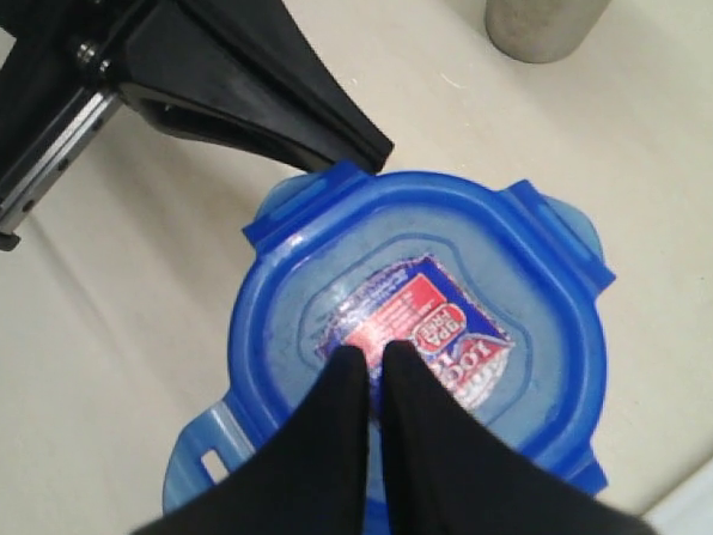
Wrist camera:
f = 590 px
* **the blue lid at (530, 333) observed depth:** 5.4 inches
